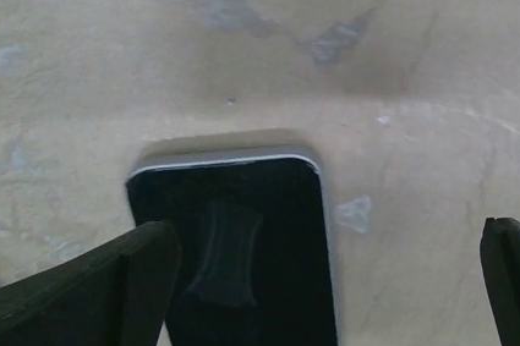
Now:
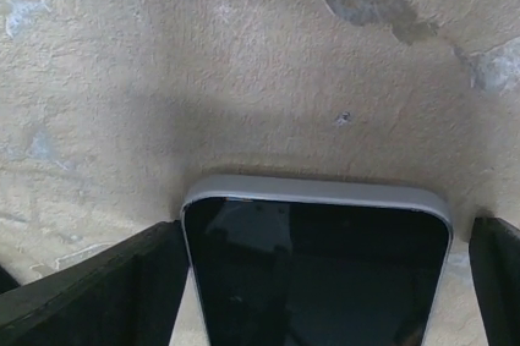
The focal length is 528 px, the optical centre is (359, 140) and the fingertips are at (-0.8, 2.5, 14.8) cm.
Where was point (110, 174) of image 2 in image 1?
[70, 174]
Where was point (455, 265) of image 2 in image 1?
[345, 215]
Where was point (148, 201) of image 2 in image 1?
[101, 194]
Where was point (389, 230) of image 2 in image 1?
[275, 178]
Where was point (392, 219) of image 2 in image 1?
[274, 169]
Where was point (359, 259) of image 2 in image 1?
[260, 208]
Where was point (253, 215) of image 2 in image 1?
[176, 182]
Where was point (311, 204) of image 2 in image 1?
[216, 167]
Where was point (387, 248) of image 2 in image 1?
[277, 194]
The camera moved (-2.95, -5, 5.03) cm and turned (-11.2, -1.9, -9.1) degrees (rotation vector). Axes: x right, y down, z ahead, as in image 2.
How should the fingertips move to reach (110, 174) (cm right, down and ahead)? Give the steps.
In image 1: (70, 174)
Lens distortion: small
Corrected for the turn = (70, 174) rotated by (11.2, 1.9, 9.1) degrees = (95, 26)
Parallax in y = 26 − 174 = -148 px
Pixels from centre = 26 − 140 = -114 px
Depth = (focal length × move down − pixels from centre × move ahead) / parallax = (528 × (-5) − (-114) × 5.03) / (-148) = (-2640 − (-573.42)) / (-148) = -2066.58 / (-148) = 14.0 cm
Right of the camera = (x − centre x) × depth / focal length = (110 − 359) × 14.0 / 528 = -6.6 cm
Down from the camera = (y − centre y) × depth / focal length = (174 − 140) × 14.0 / 528 = 0.9 cm
Offset = (right, down, depth) − fingertips = (-6.6, 0.9, 14.0) − (-0.8, 2.5, 14.8) = (-5.8, -1.6, -0.8) cm
Would closing now pinch that exact spot? no
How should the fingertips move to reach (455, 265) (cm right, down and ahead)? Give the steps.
In image 1: (345, 215)
Lens distortion: small
Corrected for the turn = (345, 215) rotated by (11.2, 1.9, 9.1) degrees = (359, 110)
Parallax in y = 110 − 265 = -155 px
Pixels from centre = 110 − 140 = -30 px
Depth = (focal length × move down − pixels from centre × move ahead) / parallax = (528 × (-5) − (-30) × 5.03) / (-155) = (-2640 − (-150.9)) / (-155) = -2489.1 / (-155) = 16.1 cm
Right of the camera = (x − centre x) × depth / focal length = (455 − 359) × 16.1 / 528 = 2.9 cm
Down from the camera = (y − centre y) × depth / focal length = (265 − 140) × 16.1 / 528 = 3.8 cm
Offset = (right, down, depth) − fingertips = (2.9, 3.8, 16.1) − (-0.8, 2.5, 14.8) = (3.7, 1.3, 1.3) cm
Would closing now pinch that exact spot? maybe
